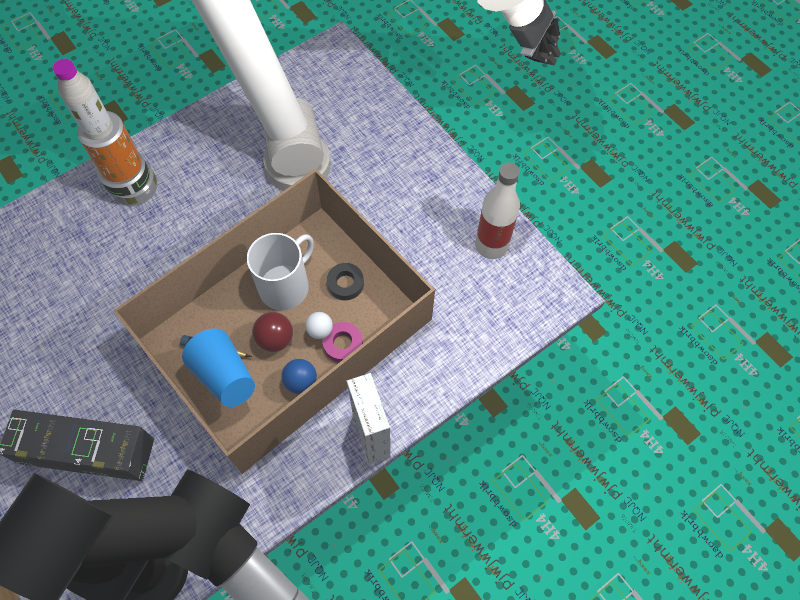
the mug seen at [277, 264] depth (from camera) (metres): 1.33
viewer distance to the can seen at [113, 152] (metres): 1.26
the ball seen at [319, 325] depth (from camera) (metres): 1.23
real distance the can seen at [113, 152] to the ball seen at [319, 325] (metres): 0.45
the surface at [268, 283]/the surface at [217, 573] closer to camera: surface at [217, 573]
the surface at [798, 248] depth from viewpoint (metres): 2.18
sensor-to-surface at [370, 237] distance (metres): 1.27
